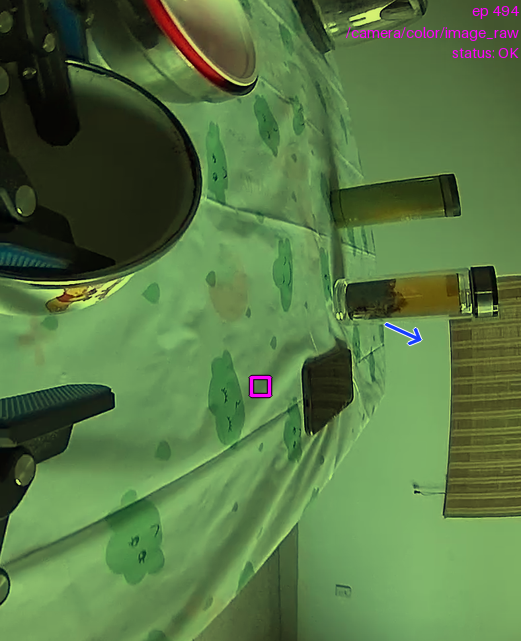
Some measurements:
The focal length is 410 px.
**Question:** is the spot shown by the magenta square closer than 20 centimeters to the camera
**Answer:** No.

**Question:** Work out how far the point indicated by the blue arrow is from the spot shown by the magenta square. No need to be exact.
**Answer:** Around 167 centimeters.

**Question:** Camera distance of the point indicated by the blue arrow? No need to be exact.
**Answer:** Around 183 centimeters.

